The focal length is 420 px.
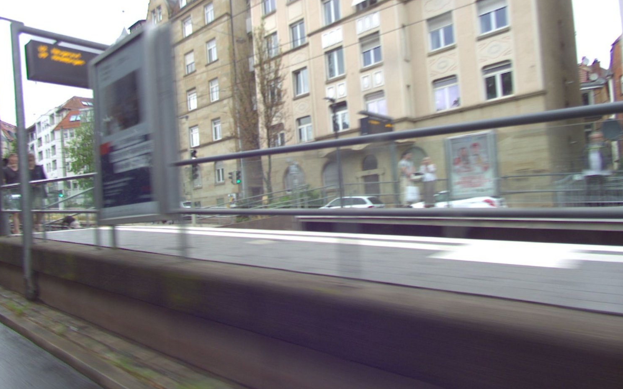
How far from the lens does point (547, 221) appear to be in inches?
376

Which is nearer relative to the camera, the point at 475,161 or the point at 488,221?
the point at 488,221

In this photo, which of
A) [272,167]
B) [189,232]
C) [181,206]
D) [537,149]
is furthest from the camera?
[537,149]

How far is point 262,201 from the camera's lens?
3014 mm

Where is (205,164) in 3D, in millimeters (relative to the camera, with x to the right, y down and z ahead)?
(-870, -240, 3371)

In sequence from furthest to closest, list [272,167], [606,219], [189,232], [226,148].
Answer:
[606,219] → [189,232] → [226,148] → [272,167]

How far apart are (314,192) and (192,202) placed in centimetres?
128

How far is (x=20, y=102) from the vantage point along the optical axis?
5.85m

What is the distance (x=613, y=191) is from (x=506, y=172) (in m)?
11.3

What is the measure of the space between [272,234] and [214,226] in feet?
2.23

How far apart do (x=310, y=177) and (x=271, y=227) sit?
9.96 feet

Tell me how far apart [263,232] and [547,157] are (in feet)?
61.0

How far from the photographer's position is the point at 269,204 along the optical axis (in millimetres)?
3101

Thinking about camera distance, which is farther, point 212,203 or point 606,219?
point 606,219

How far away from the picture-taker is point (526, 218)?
32.1ft

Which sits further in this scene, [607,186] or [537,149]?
[537,149]

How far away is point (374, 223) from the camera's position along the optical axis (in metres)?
13.1

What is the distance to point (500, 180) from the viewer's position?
12277 mm

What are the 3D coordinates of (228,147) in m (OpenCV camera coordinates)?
(-0.65, -0.36, 3.24)

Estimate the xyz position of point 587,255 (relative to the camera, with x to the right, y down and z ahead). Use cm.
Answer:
(179, 39, 281)

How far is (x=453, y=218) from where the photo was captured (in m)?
10.8

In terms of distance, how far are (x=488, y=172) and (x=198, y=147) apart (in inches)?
425

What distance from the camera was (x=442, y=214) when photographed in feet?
36.2
